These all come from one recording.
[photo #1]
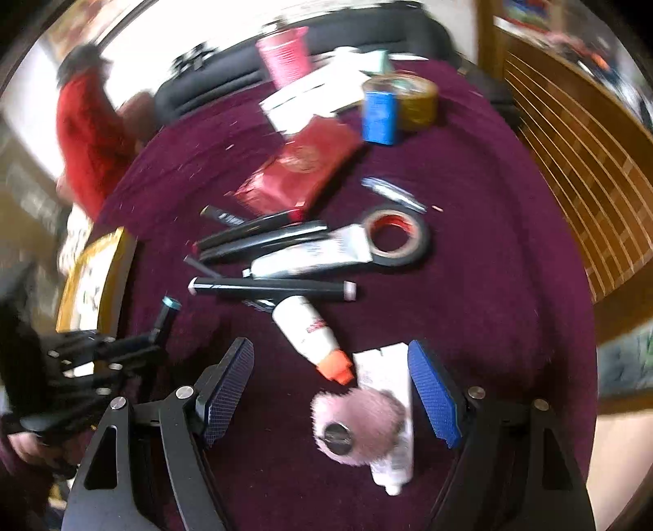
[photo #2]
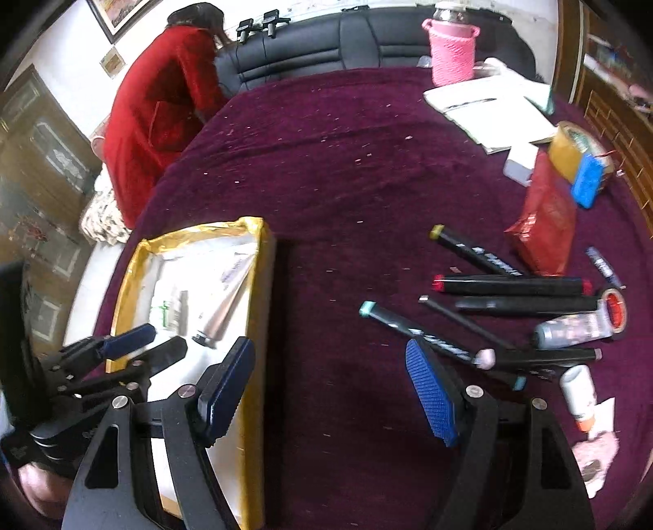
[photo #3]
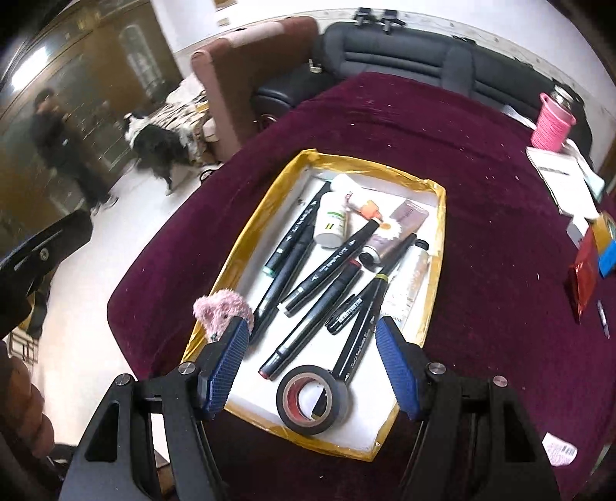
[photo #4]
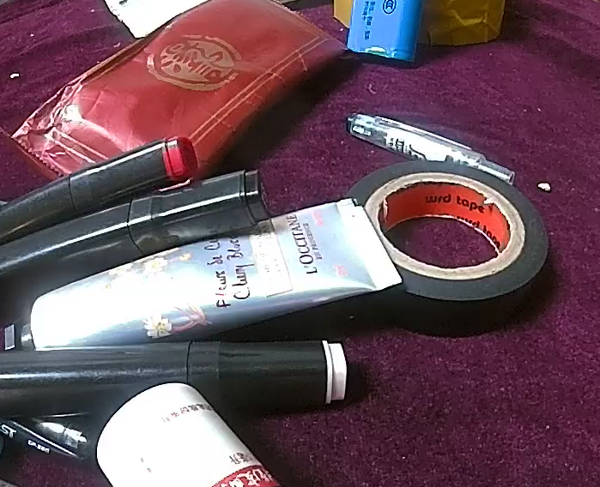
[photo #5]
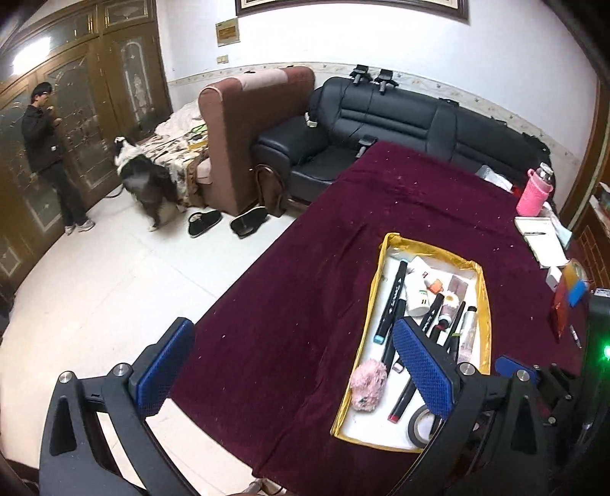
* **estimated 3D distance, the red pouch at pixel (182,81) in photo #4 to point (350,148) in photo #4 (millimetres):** 70
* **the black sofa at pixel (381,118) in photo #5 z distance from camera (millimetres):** 1252
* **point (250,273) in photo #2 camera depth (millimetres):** 190
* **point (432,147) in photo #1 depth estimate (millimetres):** 246
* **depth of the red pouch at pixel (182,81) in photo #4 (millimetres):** 196
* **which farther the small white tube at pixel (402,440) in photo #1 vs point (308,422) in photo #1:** point (308,422) in photo #1
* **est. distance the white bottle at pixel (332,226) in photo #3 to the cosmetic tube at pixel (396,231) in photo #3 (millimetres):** 67
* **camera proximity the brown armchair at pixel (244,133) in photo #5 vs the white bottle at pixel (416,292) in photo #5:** white bottle
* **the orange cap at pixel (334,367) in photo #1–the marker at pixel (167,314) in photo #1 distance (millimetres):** 133
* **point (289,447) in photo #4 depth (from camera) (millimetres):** 114
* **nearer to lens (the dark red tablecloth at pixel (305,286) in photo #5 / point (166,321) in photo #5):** dark red tablecloth at pixel (305,286) in photo #5
